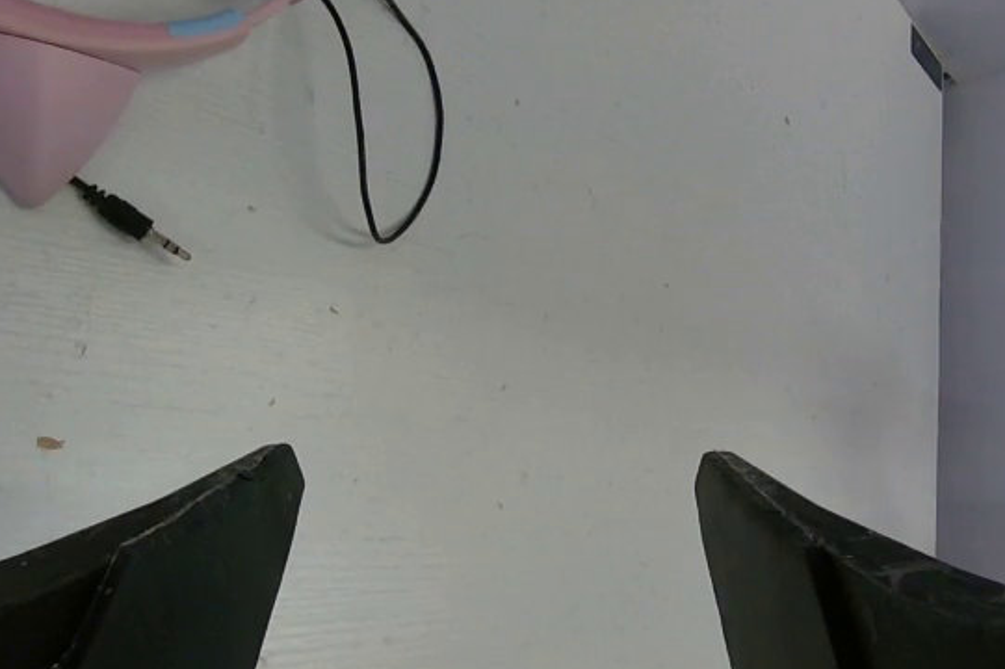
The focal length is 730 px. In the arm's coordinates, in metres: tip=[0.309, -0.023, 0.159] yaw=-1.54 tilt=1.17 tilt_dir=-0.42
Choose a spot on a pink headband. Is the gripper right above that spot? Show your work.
Pink headband: at (38, 78)
Where the gripper would land: (211, 459)
Error right in the picture ≈ -0.061 m
Error up in the picture ≈ 0.109 m
Picture right, in the arm's axes = (cos(yaw), sin(yaw)) = (cos(-1.54), sin(-1.54)) = (0.031, -1.000)
Picture up, in the arm's axes = (-sin(yaw), cos(yaw)) = (1.000, 0.031)
Move = error right × picture right + error up × picture up = -0.061 × (0.031, -1.000) + 0.109 × (1.000, 0.031) = (0.107, 0.064) m
Target = tip + move = (0.309, -0.023) + (0.107, 0.064) = (0.416, 0.041) m
Distance to move = √(0.107² + 0.064²) = 0.125 m
Lined up (within 0.02 m)? 0.125 ≥ 0.02, so no
